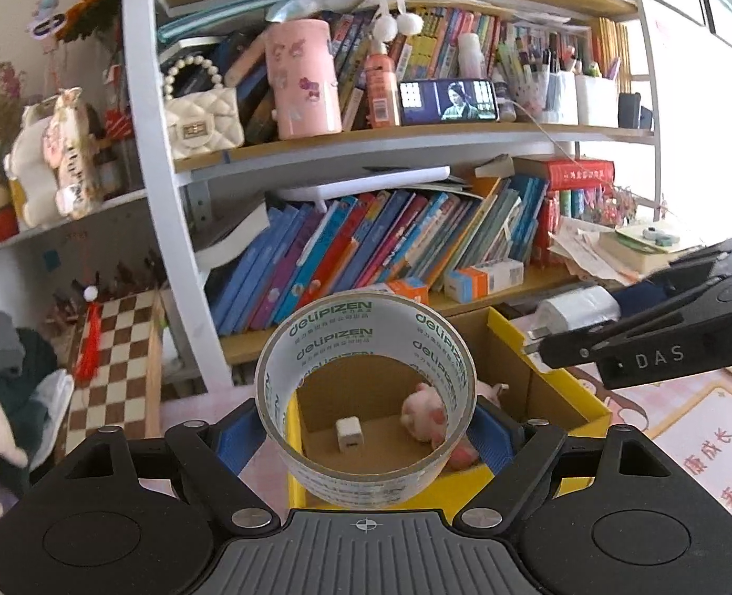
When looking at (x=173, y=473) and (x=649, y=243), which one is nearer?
(x=173, y=473)

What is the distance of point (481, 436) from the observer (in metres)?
0.119

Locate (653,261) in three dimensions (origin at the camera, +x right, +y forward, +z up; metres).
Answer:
(0.464, 0.508, 0.062)

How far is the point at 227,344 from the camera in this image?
595mm

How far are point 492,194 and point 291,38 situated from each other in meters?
0.424

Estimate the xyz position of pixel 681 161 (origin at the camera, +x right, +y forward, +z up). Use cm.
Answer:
(70.7, 63.1, 31.4)

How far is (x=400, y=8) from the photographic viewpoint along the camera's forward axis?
40.0 cm

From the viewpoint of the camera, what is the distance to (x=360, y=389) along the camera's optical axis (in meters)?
0.432

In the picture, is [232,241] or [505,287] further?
[505,287]

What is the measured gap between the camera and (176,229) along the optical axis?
457 millimetres

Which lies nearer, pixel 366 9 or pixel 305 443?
pixel 305 443

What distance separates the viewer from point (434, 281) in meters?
0.676

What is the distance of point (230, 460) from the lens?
0.103 meters

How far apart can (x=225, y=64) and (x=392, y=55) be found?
0.258 meters

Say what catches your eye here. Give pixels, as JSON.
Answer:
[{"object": "bookshelf", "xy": [419, 145]}]

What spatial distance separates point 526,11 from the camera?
0.523 metres

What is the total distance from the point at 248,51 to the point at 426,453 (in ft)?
1.851

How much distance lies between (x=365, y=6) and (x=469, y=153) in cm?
38.5
